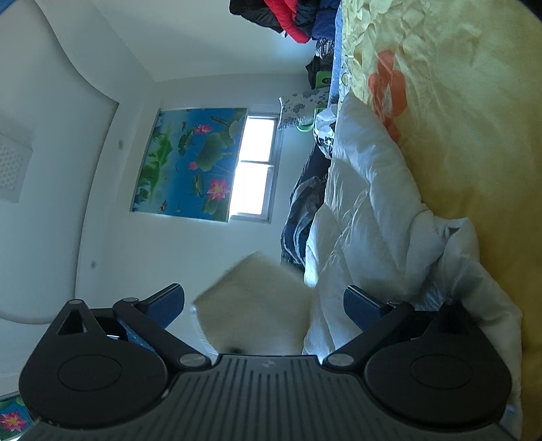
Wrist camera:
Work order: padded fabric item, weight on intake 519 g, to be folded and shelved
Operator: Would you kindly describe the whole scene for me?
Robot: The camera is tilted in a room with pale walls, and two black gripper jaws are at the bottom of the view. A puffy white item lies on a yellowish surface with a reddish print, with dark and colourful fabrics beyond it. Farther back are a bright window and a blue panel with green leaves and pink flowers, and a blurry beige shape sits near the jaws.
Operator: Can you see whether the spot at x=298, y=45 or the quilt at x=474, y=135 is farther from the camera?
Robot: The spot at x=298, y=45.
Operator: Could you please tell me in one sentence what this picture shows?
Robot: It shows a tilted view of a room from a gripper-mounted camera, with black jaws in front of a puffy white piece of fabric on a yellowish patterned surface.
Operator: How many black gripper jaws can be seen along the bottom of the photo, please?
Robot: Two
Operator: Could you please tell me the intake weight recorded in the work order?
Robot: 519 g
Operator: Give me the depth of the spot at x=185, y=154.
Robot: Roughly 8.1 ft from the viewpoint.
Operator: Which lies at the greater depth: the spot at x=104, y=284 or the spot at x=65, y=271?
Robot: The spot at x=104, y=284, it's more distant.
